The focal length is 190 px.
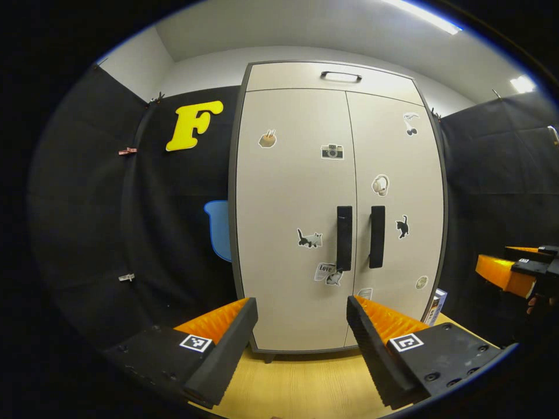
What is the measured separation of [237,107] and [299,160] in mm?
221

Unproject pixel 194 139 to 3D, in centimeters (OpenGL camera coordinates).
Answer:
(-41.6, 37.6, -76.9)

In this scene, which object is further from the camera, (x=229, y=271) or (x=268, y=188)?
(x=229, y=271)

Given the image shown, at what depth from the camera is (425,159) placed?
34.4 centimetres

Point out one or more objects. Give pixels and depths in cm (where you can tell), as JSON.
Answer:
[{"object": "light wooden floor", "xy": [301, 384]}, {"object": "small box", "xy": [437, 305], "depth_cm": 37.1}, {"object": "handle", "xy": [340, 77], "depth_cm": 36.4}, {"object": "tall beige shoe cabinet", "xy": [301, 192], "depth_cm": 37.1}]

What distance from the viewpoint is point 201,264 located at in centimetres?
77.8

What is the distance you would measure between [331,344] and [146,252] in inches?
35.75

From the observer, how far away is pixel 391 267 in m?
0.355

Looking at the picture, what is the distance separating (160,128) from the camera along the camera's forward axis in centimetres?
75.7

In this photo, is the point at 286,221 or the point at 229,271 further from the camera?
the point at 229,271

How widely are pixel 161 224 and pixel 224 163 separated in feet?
1.467

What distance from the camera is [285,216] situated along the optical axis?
374mm

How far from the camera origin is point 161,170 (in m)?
0.761

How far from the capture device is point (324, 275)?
37.3 centimetres

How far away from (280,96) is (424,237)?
0.526 meters

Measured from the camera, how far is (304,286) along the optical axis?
376mm

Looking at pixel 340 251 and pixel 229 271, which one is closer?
pixel 340 251

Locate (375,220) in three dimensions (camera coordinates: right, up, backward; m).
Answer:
(0.193, -0.026, -0.338)
